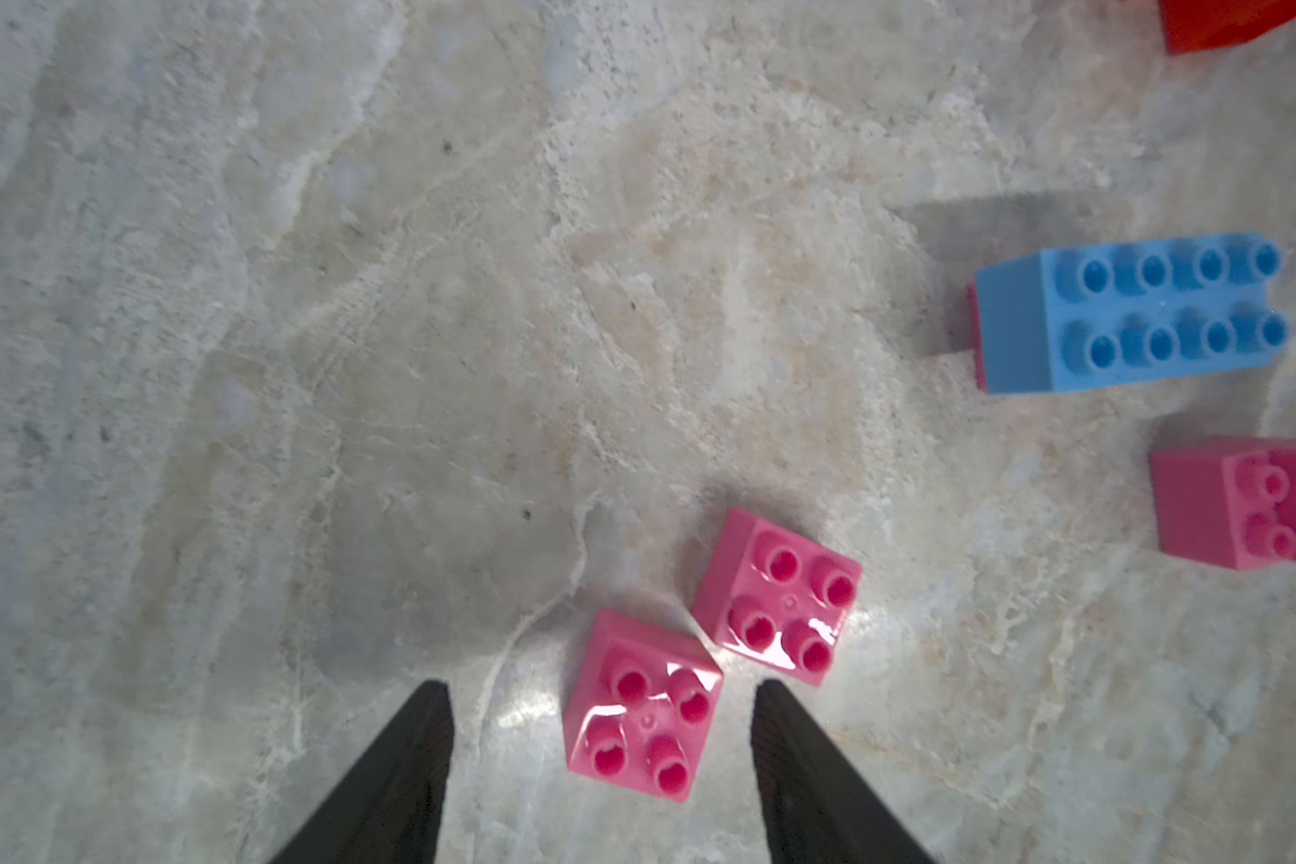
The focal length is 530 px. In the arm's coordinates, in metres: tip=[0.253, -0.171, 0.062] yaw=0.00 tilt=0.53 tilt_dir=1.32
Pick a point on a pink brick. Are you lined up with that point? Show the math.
Pink brick: pixel (638, 714)
Where the gripper would land: (578, 602)
Error right in the image ≈ 0.013 m
Error up in the image ≈ -0.020 m
Image right, in the arm's axes = (cos(yaw), sin(yaw)) = (cos(0.00), sin(0.00)) = (1.000, 0.000)
Image up, in the arm's axes = (-sin(yaw), cos(yaw)) = (0.000, 1.000)
Move = error right × image right + error up × image up = 0.013 × (1.000, 0.000) + (-0.020) × (0.000, 1.000) = (0.013, -0.020) m
New position = tip + move = (0.253, -0.171) + (0.013, -0.020) = (0.266, -0.191) m
Distance to move = √(0.013² + (-0.020)²) = 0.024 m
Lined up (within 0.02 m)? 0.024 ≥ 0.02, so no
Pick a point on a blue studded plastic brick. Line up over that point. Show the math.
Blue studded plastic brick: pixel (1096, 317)
Where the gripper would land: (578, 602)
Error right in the image ≈ 0.119 m
Error up in the image ≈ 0.070 m
Image right, in the arm's axes = (cos(yaw), sin(yaw)) = (cos(0.00), sin(0.00)) = (1.000, 0.000)
Image up, in the arm's axes = (-sin(yaw), cos(yaw)) = (0.000, 1.000)
Move = error right × image right + error up × image up = 0.119 × (1.000, 0.000) + 0.070 × (0.000, 1.000) = (0.119, 0.070) m
New position = tip + move = (0.253, -0.171) + (0.119, 0.070) = (0.372, -0.101) m
Distance to move = √(0.119² + 0.070²) = 0.138 m
Lined up before the move (within 0.02 m)? 0.138 ≥ 0.02, so no
